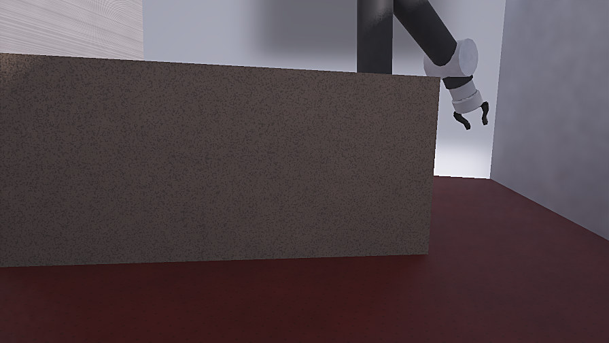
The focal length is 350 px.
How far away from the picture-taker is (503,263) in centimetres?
32.3

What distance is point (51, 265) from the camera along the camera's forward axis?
11.38 inches

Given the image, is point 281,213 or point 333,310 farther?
point 281,213

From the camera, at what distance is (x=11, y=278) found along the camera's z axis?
0.263 meters

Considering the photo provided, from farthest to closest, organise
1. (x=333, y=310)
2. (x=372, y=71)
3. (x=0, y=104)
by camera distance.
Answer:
(x=372, y=71)
(x=0, y=104)
(x=333, y=310)

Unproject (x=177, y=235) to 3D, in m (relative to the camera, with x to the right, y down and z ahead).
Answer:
(-0.110, 0.055, 0.302)

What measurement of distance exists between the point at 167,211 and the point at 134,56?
109.6cm

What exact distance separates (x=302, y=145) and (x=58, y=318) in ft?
0.689

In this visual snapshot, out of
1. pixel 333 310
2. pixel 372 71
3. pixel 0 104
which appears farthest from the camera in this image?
pixel 372 71

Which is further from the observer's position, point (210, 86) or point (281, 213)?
point (281, 213)

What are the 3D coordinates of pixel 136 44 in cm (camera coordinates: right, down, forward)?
(-57.8, -43.8, 119.8)

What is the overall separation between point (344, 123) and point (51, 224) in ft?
0.855

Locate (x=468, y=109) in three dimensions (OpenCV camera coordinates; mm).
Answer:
(471, -178, 996)

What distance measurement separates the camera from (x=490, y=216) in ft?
1.662

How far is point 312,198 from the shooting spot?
31.7cm

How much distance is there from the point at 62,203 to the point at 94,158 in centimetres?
4.5

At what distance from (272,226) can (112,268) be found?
0.445ft

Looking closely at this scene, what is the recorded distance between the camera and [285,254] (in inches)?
12.57

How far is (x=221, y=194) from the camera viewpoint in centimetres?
30.4

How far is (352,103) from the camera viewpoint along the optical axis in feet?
1.024

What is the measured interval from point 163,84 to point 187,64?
0.084ft

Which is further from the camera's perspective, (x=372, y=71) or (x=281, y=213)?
(x=372, y=71)

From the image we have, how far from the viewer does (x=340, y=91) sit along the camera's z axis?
0.309m
